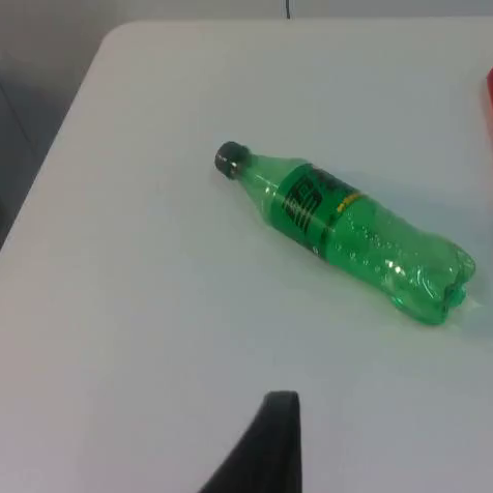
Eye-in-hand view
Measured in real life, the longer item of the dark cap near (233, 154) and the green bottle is the green bottle.
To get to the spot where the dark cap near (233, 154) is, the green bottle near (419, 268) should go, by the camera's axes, 5.7 inches left, 3.8 inches up and 3.8 inches forward.
